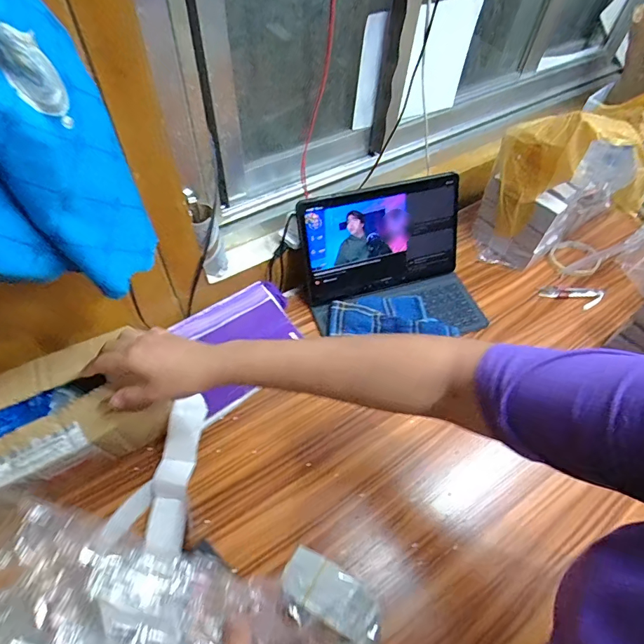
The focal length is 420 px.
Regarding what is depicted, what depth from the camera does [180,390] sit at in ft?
1.305

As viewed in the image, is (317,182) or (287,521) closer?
(287,521)

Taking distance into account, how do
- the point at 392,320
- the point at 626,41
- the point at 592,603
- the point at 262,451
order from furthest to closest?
the point at 626,41
the point at 392,320
the point at 262,451
the point at 592,603

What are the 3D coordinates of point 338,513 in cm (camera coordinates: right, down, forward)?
(2.0, 23.3, 51.7)

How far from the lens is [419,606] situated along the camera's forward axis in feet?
1.535

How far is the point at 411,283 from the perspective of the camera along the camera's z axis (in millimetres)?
722

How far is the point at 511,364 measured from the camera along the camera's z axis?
316mm

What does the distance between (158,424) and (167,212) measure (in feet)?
0.857

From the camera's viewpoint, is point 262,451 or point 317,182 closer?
point 262,451

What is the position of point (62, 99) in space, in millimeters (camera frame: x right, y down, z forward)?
(-160, -137, 261)

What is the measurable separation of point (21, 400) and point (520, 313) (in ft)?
2.344

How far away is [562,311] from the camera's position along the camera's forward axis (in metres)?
0.716

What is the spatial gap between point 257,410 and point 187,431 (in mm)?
100

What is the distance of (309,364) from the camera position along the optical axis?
14.92 inches

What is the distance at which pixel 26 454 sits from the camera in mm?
434

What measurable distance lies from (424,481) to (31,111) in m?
0.535

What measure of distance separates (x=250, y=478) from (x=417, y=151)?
610 mm

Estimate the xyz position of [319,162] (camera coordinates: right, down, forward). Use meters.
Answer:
(-0.004, -0.261, 0.692)

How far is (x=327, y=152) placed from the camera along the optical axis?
692 millimetres

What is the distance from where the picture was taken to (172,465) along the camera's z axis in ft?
1.661

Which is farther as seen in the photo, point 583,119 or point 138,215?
point 583,119

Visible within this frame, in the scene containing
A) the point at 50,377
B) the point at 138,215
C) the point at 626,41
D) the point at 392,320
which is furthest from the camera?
the point at 626,41

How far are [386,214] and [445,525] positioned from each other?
1.448 feet
